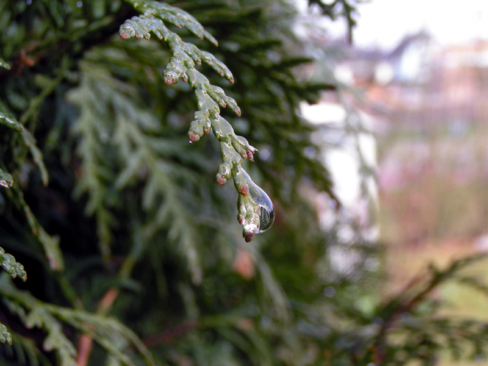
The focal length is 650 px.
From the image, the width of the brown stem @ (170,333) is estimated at 0.2 cm.
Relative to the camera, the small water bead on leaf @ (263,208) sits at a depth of 7.7 cm.
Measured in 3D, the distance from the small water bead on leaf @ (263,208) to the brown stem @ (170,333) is 7.1 cm.
